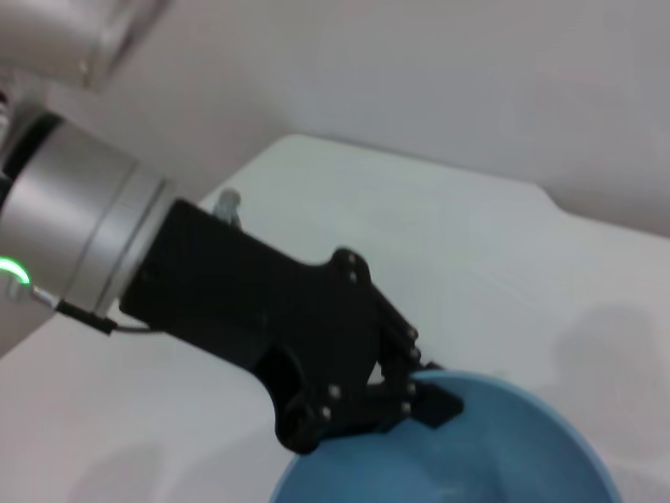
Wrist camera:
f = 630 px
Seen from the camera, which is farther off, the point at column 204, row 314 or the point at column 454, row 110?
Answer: the point at column 454, row 110
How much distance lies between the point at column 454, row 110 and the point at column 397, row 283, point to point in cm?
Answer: roughly 14.4 cm
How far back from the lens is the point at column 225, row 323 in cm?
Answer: roughly 21.7 cm
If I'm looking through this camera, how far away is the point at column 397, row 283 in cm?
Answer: roughly 48.0 cm
